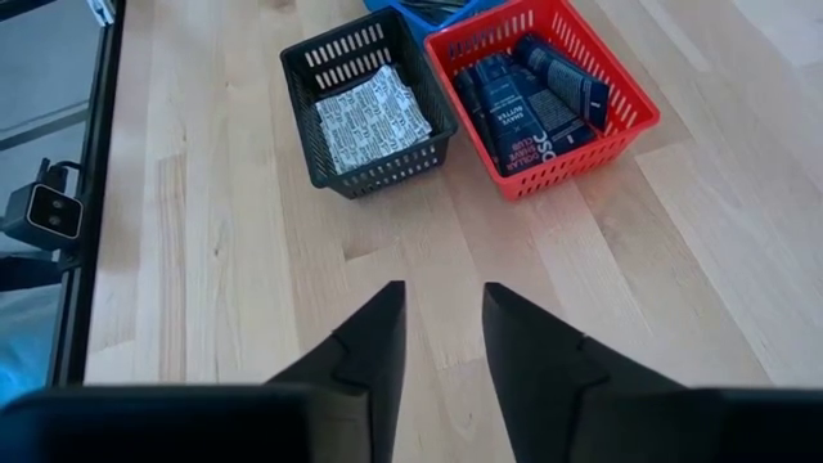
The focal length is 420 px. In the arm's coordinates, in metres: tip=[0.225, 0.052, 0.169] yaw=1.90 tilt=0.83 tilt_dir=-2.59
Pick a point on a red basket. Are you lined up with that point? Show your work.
Red basket: pixel (547, 89)
Going straight down, the gripper lands at: (491, 378)
Gap right in the picture ≈ 0.062 m
Gap up in the picture ≈ 0.213 m
Picture right, in the arm's axes = (cos(yaw), sin(yaw)) = (cos(1.90), sin(1.90)) = (-0.323, 0.946)
Picture up, in the arm's axes = (-sin(yaw), cos(yaw)) = (-0.946, -0.323)
Move = gap right × picture right + gap up × picture up = 0.062 × (-0.323, 0.946) + 0.213 × (-0.946, -0.323) = (-0.222, -0.010) m
Goal = tip + move = (0.225, 0.052) + (-0.222, -0.010) = (0.003, 0.042) m
Length of the move = √((-0.222)² + (-0.010)²) = 0.222 m
Lined up (within 0.02 m)? 0.222 ≥ 0.02, so no
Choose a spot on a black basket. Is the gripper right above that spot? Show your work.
Black basket: pixel (370, 109)
Going straight down, the gripper lands at: (491, 378)
Gap right in the picture ≈ -0.085 m
Gap up in the picture ≈ 0.224 m
Picture right, in the arm's axes = (cos(yaw), sin(yaw)) = (cos(1.90), sin(1.90)) = (-0.323, 0.946)
Picture up, in the arm's axes = (-sin(yaw), cos(yaw)) = (-0.946, -0.323)
Move = gap right × picture right + gap up × picture up = -0.085 × (-0.323, 0.946) + 0.224 × (-0.946, -0.323) = (-0.184, -0.153) m
Goal = tip + move = (0.225, 0.052) + (-0.184, -0.153) = (0.041, -0.101) m
Length of the move = √((-0.184)² + (-0.153)²) = 0.239 m
Lined up (within 0.02 m)? 0.239 ≥ 0.02, so no
